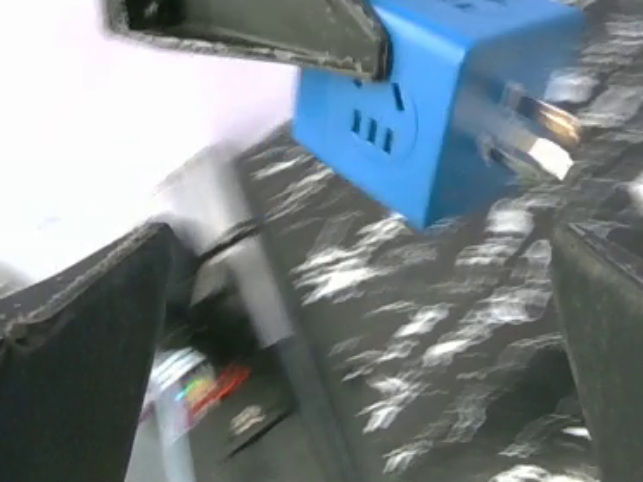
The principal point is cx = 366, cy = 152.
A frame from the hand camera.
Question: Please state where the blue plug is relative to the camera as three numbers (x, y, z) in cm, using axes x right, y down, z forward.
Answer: (1.3, -0.4, 17.8)

